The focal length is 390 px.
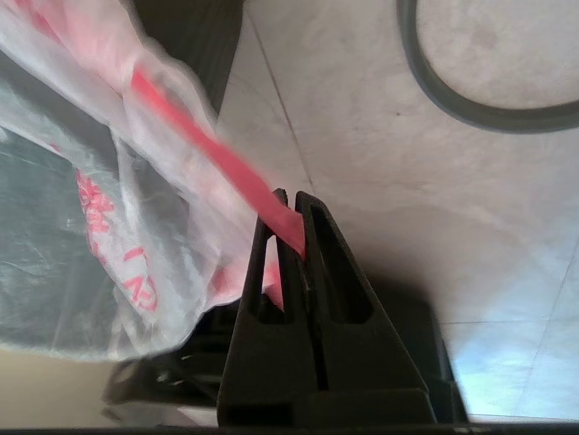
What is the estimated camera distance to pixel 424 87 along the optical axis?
14.00 inches

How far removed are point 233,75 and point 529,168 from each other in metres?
0.322

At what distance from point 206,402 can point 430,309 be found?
37.4cm

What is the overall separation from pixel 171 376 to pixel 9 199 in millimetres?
257

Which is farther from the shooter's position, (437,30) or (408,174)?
(408,174)

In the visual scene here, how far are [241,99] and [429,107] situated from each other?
183mm

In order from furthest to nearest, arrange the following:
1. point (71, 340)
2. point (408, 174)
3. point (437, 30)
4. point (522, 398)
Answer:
point (522, 398)
point (408, 174)
point (437, 30)
point (71, 340)

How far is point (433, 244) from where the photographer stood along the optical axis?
54.0 cm

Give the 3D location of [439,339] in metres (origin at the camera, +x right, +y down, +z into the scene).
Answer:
(0.215, 0.177, 0.572)

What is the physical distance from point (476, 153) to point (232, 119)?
0.257 m

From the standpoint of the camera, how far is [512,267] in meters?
0.558

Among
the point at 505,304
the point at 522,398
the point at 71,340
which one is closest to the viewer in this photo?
the point at 71,340

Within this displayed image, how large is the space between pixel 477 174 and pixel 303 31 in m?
0.246

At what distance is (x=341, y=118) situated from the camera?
397mm

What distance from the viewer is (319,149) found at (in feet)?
1.406

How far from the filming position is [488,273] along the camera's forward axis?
0.575 metres

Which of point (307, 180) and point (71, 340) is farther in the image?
point (307, 180)

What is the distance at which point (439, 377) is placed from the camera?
47.8 cm

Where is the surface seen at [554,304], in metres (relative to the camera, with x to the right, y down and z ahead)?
(0.402, 0.133, 0.612)

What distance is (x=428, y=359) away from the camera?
510mm

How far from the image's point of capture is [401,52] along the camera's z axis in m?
0.341

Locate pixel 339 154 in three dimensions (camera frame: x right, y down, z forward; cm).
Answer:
(5.3, -6.9, 43.1)

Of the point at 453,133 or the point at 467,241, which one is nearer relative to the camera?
the point at 453,133
